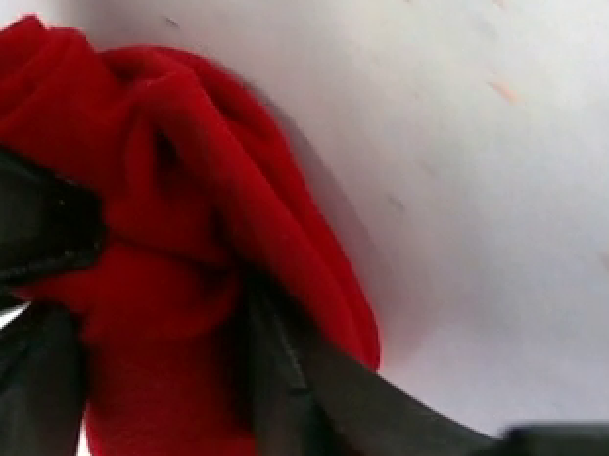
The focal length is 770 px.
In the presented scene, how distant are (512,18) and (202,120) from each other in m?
0.048

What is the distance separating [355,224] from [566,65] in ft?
0.149

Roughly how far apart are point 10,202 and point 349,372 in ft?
0.193

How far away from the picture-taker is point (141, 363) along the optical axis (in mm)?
133

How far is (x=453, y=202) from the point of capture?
11.8cm

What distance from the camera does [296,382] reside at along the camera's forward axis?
9.4cm

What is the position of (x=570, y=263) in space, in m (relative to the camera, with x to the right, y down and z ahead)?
(0.036, 0.005, 0.112)

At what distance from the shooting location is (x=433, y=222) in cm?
12.2

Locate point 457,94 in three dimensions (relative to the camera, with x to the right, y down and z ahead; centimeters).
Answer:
(2.0, -1.8, 10.8)

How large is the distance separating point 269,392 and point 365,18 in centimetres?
5.5

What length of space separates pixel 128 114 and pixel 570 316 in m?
0.074

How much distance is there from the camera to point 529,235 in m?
0.113

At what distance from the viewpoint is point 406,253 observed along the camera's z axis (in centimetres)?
12.8

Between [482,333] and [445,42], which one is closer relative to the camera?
[445,42]

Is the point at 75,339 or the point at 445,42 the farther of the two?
the point at 75,339

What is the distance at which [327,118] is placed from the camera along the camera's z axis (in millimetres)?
122

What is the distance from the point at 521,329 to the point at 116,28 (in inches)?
3.42

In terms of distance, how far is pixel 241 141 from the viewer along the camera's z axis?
0.411ft

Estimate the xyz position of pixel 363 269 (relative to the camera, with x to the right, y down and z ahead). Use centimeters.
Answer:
(1.0, 0.7, 13.6)

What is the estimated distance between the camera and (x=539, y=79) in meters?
0.100

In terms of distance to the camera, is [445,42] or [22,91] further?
[22,91]
